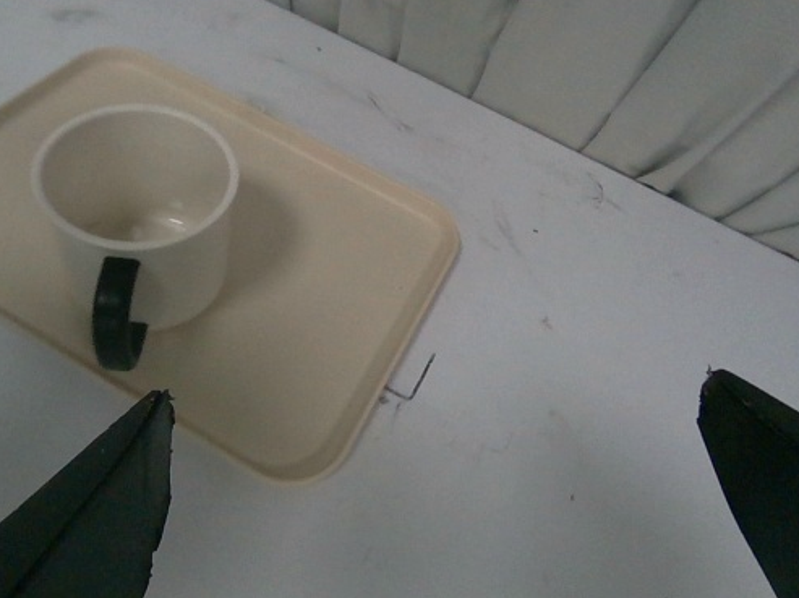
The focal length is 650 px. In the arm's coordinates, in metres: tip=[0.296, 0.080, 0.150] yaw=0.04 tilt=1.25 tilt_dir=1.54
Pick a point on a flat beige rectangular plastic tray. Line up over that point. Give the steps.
Flat beige rectangular plastic tray: pixel (324, 373)
Spot straight below the gripper: below the image
Error right in the image ~ 0.021 m
Error up in the image ~ 0.138 m
Image right, in the arm's axes = (cos(yaw), sin(yaw)) = (cos(0.04), sin(0.04)) = (0.999, 0.040)
Image up, in the arm's axes = (-sin(yaw), cos(yaw)) = (-0.040, 0.999)
Move = error right * image right + error up * image up = 0.021 * (0.999, 0.040) + 0.138 * (-0.040, 0.999) = (0.015, 0.139) m
Goal = tip + move = (0.296, 0.080) + (0.015, 0.139) = (0.311, 0.219) m
Length of the move = sqrt(0.015**2 + 0.139**2) = 0.140 m
Lined up before the move (within 0.02 m)? 0.140 >= 0.02, so no
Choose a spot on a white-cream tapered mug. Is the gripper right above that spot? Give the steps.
White-cream tapered mug: pixel (136, 217)
Spot straight below the gripper: below the image
Error right in the image ~ -0.104 m
Error up in the image ~ 0.228 m
Image right, in the arm's axes = (cos(yaw), sin(yaw)) = (cos(0.04), sin(0.04)) = (0.999, 0.040)
Image up, in the arm's axes = (-sin(yaw), cos(yaw)) = (-0.040, 0.999)
Move = error right * image right + error up * image up = -0.104 * (0.999, 0.040) + 0.228 * (-0.040, 0.999) = (-0.113, 0.224) m
Goal = tip + move = (0.296, 0.080) + (-0.113, 0.224) = (0.183, 0.304) m
Length of the move = sqrt((-0.113)**2 + 0.224**2) = 0.251 m
Lined up (within 0.02 m)? 0.251 >= 0.02, so no
